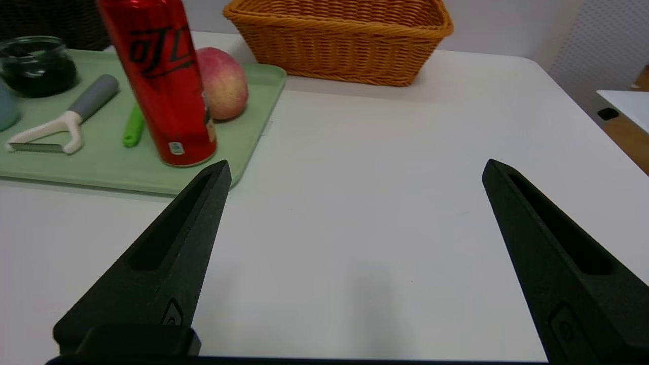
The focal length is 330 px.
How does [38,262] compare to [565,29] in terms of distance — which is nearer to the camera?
[38,262]

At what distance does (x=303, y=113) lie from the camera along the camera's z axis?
0.398 meters

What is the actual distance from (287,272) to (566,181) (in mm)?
285

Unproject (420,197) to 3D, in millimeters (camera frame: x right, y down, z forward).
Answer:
(82, 10, 292)

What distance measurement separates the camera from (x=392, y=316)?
0.675ft

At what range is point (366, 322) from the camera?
7.93 inches

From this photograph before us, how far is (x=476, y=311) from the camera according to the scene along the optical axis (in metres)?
0.211

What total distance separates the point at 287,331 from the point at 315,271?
45 millimetres

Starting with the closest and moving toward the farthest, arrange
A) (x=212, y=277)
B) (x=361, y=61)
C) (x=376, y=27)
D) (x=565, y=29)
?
(x=212, y=277) → (x=376, y=27) → (x=361, y=61) → (x=565, y=29)

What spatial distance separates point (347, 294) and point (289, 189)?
113 mm

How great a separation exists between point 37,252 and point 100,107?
0.216 metres

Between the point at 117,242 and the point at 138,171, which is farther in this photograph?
the point at 138,171

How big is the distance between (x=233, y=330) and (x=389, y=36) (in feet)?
1.174

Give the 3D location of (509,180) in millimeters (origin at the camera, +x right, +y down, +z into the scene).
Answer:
(61, -2, 110)

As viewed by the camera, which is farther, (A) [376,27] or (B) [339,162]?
(A) [376,27]

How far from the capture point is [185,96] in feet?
0.865

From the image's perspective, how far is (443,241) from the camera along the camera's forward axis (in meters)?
0.255

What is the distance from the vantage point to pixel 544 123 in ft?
1.337

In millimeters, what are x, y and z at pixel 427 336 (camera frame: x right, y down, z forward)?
(60, 90, 197)

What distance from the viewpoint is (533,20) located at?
1.779ft

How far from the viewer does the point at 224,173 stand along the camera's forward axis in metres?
0.122

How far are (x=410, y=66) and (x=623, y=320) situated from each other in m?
0.413

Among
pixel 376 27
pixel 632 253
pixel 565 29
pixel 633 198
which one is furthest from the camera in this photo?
pixel 565 29
